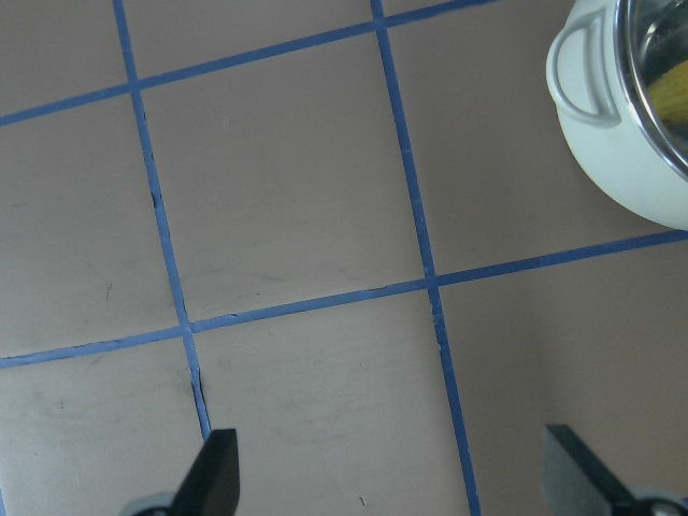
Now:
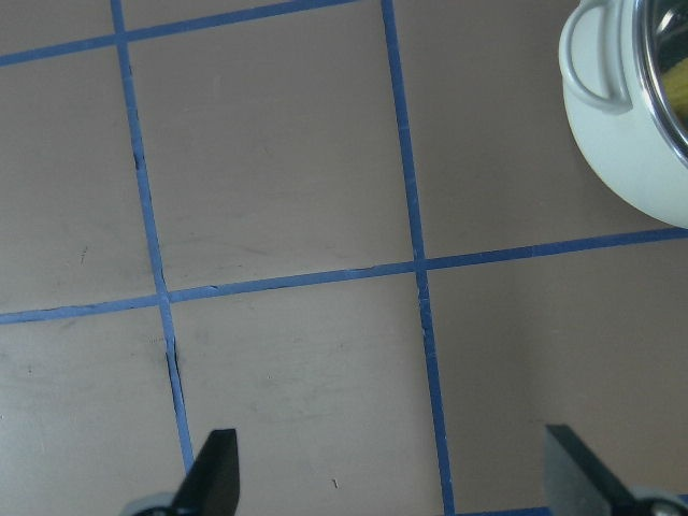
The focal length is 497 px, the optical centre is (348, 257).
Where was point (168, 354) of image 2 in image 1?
[193, 382]
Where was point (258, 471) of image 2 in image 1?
[286, 493]
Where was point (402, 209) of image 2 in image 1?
[410, 228]
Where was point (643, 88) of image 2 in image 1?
[629, 102]
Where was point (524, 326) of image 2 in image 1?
[537, 335]
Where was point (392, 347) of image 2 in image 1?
[410, 364]
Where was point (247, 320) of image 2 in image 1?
[267, 346]
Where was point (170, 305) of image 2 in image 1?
[193, 336]
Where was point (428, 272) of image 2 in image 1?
[439, 288]
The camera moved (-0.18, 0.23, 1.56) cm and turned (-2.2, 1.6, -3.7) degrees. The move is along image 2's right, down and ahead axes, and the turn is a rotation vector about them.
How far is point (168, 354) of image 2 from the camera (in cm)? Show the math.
Same point in image 1: (193, 382)
Lens distortion: small
Without the rotation = (193, 382) rotated by (2.2, -1.6, 3.7) degrees = (172, 352)
Shift in x = 172 - 168 = 4 px, too small to triangulate
Depth by eye ≈ 46.7 cm
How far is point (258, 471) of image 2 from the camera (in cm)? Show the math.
Same point in image 1: (286, 493)
Lens distortion: small
Without the rotation = (286, 493) rotated by (2.2, -1.6, 3.7) degrees = (259, 466)
Shift in y = 466 - 471 = -5 px, too small to triangulate
Depth by eye ≈ 47.0 cm
